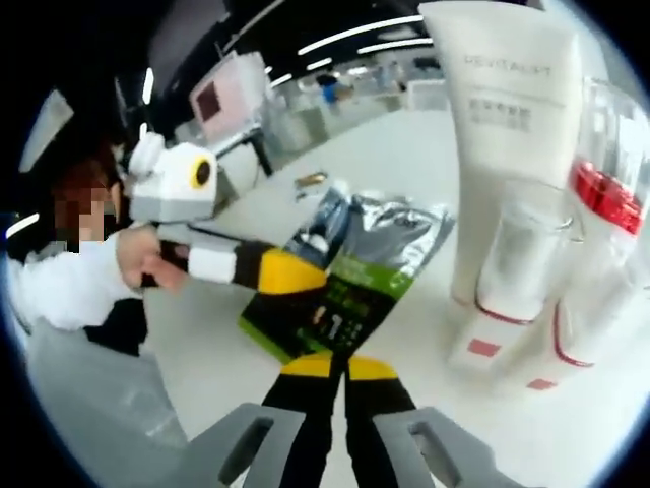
Q: Does point (244, 149) lie farther from the camera than point (253, 126)?
A: No B: Yes
A: B
Q: Assess if point (413, 272) is at a larger distance from the camera than point (284, 173).
A: Yes B: No
A: B
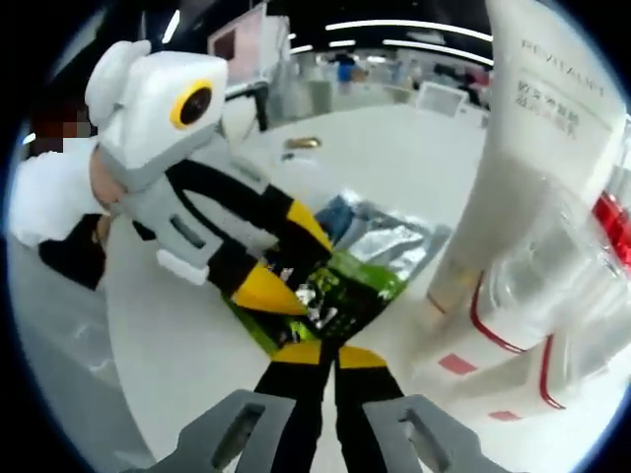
Q: Does point (368, 142) lie farther from the camera than point (418, 296)?
A: No B: Yes
A: B
Q: Assess if point (246, 175) is at a larger distance from the camera than point (330, 221).
A: Yes B: No
A: B
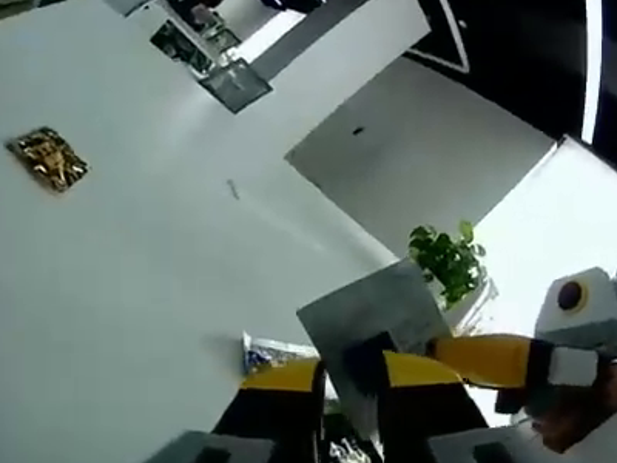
Q: Does point (347, 118) lie farther from the camera than point (219, 113)?
A: Yes B: No
A: A
Q: Assess if point (543, 252) is at a larger distance from the camera than point (580, 391).
A: Yes B: No
A: A
